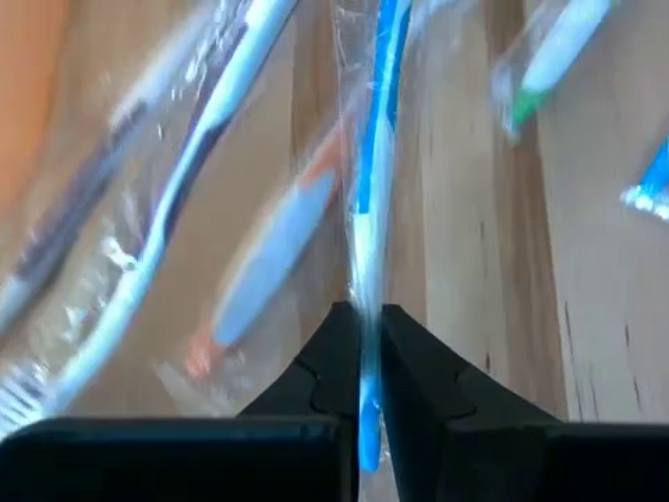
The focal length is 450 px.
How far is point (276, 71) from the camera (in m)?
0.15
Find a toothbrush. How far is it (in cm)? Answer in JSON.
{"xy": [32, 395], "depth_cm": 11.3}
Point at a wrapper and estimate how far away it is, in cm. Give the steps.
Location: (534, 64)
Edges: (518, 35), (568, 72)
Span in pixels = √((568 − 518)² + (72 − 35)²) = 62 px
Real span ≈ 2.3 cm
Depth = focal length × real span ÷ span in pixels = 450 × 2.3 ÷ 62 = 16.7 cm
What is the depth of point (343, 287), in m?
0.14
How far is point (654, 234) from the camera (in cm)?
15.4
